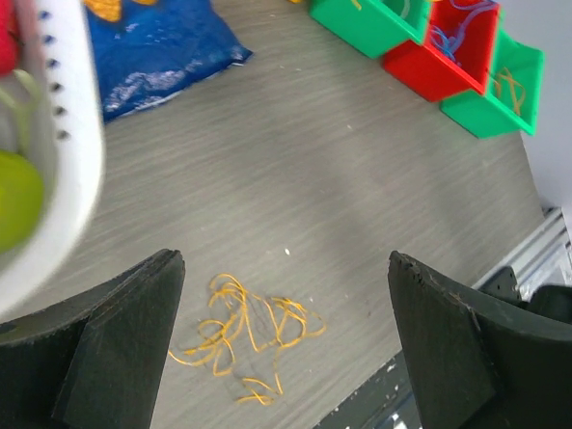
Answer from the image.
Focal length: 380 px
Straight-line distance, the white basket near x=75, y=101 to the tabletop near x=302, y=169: 26.9 cm.
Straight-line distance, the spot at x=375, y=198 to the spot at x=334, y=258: 9.9 cm.
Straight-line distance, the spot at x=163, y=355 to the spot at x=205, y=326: 24.6 cm.
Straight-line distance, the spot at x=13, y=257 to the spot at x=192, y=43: 23.7 cm.
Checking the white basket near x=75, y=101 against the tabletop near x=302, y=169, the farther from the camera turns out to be the tabletop.
